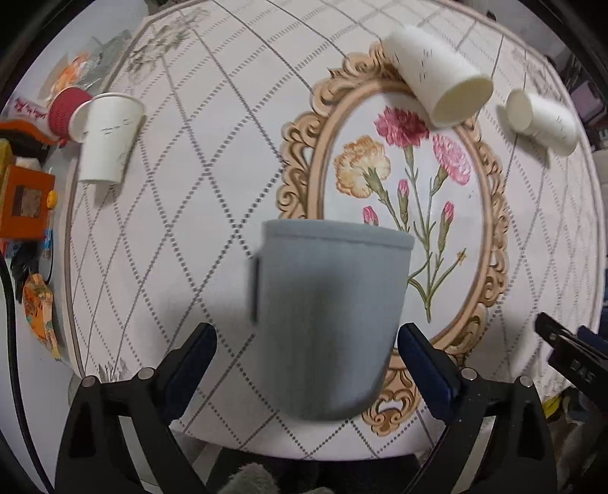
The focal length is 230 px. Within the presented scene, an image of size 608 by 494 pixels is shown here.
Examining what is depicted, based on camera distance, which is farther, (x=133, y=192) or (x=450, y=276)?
(x=133, y=192)

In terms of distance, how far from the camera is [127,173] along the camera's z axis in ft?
0.608

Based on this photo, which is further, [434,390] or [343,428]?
[343,428]

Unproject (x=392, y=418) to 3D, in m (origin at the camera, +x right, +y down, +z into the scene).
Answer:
(0.081, 0.150, 0.167)

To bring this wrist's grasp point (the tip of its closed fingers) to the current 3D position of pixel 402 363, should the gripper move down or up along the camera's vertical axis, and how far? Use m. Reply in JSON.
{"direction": "down", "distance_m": 0.053}

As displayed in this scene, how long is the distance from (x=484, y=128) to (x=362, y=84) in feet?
0.443

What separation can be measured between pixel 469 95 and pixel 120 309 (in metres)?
0.382

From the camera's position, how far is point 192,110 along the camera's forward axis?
0.589 feet

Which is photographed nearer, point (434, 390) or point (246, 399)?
point (434, 390)

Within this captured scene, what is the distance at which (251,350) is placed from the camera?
176 mm

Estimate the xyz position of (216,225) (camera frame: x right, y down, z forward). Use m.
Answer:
(-0.072, -0.026, 0.178)

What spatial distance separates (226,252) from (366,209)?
11.3 cm

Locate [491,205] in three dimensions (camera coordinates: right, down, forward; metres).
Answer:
(0.171, -0.047, 0.160)

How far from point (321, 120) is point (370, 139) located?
44 millimetres

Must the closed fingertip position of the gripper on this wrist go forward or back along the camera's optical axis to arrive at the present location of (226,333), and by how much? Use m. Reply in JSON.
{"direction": "forward", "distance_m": 0.047}

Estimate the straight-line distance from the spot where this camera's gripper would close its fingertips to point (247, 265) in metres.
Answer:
0.069

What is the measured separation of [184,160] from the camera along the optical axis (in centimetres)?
18.0

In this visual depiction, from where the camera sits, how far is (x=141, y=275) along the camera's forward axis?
18.4cm

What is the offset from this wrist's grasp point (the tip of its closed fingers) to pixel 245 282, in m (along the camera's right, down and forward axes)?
(-0.046, -0.016, 0.046)

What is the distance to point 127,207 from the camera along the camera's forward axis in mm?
185

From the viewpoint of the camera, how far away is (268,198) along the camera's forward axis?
0.572 ft

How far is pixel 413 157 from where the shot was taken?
16.6 cm

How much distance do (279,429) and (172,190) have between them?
242 mm

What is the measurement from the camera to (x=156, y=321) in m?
0.183

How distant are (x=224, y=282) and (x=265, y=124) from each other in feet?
0.449
